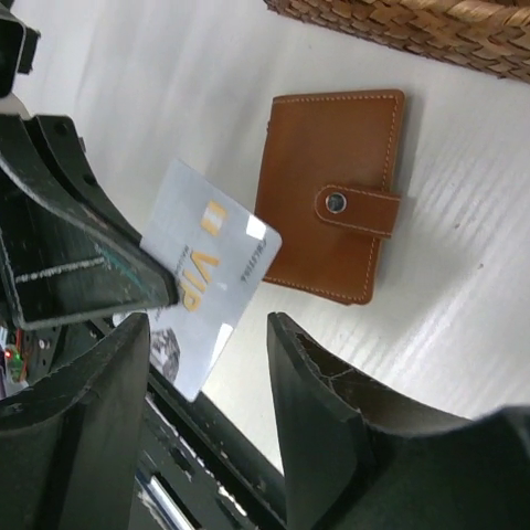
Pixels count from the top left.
Prompt: What lateral direction in this image must the leather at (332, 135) travel to become aligned with the gripper?
Response: left

Prompt: With a forward move of 5 cm, do the fingertips end up beyond where they'd be level with the leather?
Response: no

